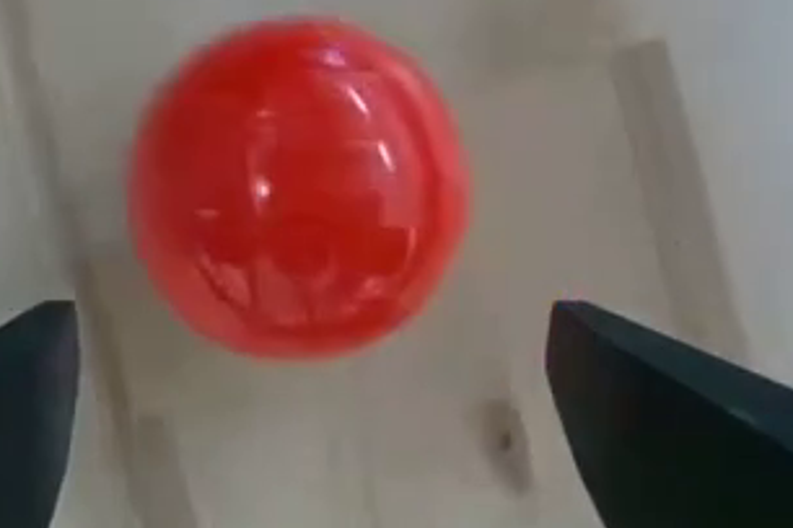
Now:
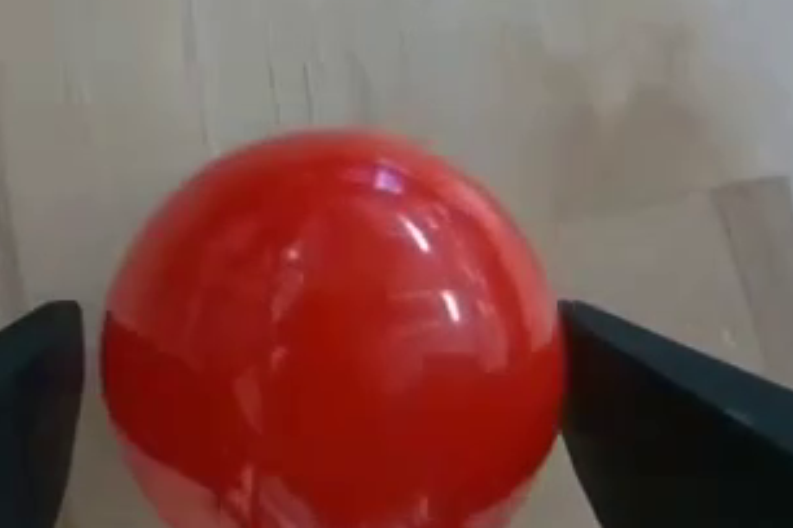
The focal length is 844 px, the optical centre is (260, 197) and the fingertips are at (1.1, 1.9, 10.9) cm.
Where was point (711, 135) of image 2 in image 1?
[607, 8]
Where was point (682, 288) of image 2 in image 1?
[582, 133]
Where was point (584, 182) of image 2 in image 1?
[507, 49]
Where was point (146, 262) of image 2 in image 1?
[154, 130]
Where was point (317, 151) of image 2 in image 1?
[280, 35]
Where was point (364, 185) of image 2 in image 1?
[316, 61]
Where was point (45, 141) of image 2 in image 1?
[68, 38]
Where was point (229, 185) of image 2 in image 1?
[214, 65]
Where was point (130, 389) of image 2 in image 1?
[151, 225]
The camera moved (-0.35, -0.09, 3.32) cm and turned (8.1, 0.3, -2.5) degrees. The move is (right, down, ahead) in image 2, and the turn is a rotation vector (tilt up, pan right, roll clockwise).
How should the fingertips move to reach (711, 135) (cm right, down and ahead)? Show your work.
In image 1: (607, 8)
Lens distortion: small
Without the rotation = (607, 8) rotated by (-8.1, -0.3, 2.5) degrees = (600, 145)
Shift in x = 600 - 711 = -111 px
Pixels from centre = 600 - 260 = 340 px
Depth = (focal length * move right - pixels from centre * move ahead) / shift = (844 * (-0.35) - 340 * 3.32) / (-111) = (-295.4 - 1128.8) / (-111) = -1424.2 / (-111) = 12.8 cm
Right of the camera = (x - centre x) * depth / focal length = (711 - 260) * 12.8 / 844 = 6.8 cm
Down from the camera = (y - centre y) * depth / focal length = (135 - 197) * 12.8 / 844 = -0.9 cm
From the fingertips = (right, down, depth) - fingertips = (6.8, -0.9, 12.8) - (1.1, 1.9, 10.9) = (5.7, -2.8, 1.9) cm
Would closing now pinch that exact spot? no
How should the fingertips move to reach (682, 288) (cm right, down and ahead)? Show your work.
In image 1: (582, 133)
Lens distortion: small
Without the rotation = (582, 133) rotated by (-8.1, -0.3, 2.5) degrees = (577, 266)
Shift in x = 577 - 682 = -105 px
Pixels from centre = 577 - 260 = 317 px
Depth = (focal length * move right - pixels from centre * move ahead) / shift = (844 * (-0.35) - 317 * 3.32) / (-105) = (-295.4 - 1052.44) / (-105) = -1347.84 / (-105) = 12.8 cm
Right of the camera = (x - centre x) * depth / focal length = (682 - 260) * 12.8 / 844 = 6.4 cm
Down from the camera = (y - centre y) * depth / focal length = (288 - 197) * 12.8 / 844 = 1.4 cm
From the fingertips = (right, down, depth) - fingertips = (6.4, 1.4, 12.8) - (1.1, 1.9, 10.9) = (5.3, -0.5, 1.9) cm
Would closing now pinch that exact spot? no
